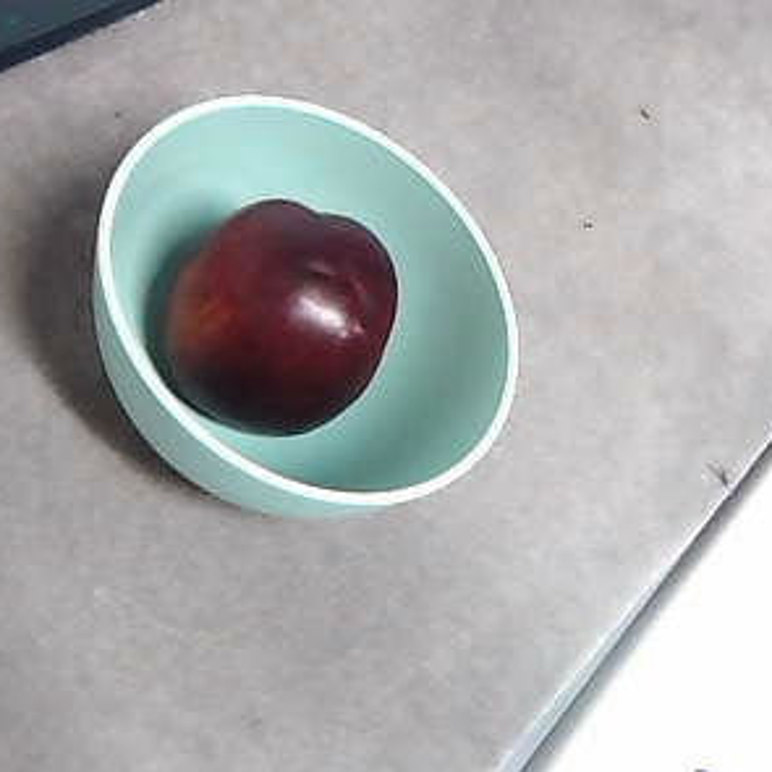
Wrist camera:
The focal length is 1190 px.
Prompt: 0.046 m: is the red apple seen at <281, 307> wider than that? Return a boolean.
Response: true

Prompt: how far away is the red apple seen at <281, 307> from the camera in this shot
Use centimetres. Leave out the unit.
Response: 30.3

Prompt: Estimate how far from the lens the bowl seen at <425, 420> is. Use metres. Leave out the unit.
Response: 0.340

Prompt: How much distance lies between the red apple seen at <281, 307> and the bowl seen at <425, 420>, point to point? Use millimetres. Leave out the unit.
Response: 60

